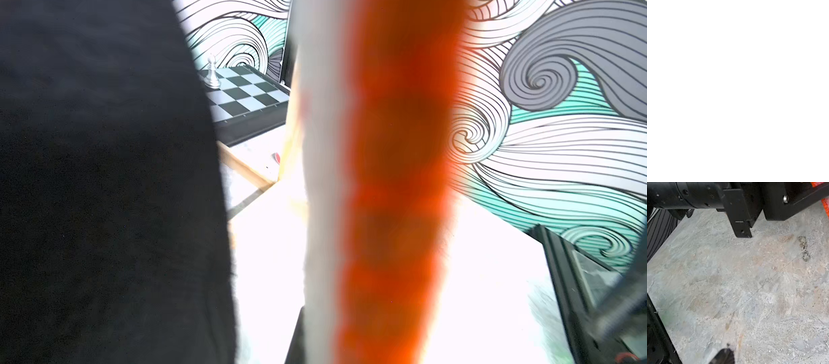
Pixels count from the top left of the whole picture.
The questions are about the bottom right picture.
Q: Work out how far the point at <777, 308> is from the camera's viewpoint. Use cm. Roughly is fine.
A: Roughly 35 centimeters.
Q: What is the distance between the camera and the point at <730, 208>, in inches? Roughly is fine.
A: The camera is 7 inches from the point at <730, 208>.
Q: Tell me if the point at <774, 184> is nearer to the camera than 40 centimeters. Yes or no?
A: Yes.
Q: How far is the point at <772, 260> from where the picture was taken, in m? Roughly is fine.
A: I'd say 0.40 meters.
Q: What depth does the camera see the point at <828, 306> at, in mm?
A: 289 millimeters.
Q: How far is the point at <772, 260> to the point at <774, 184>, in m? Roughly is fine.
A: About 0.23 meters apart.
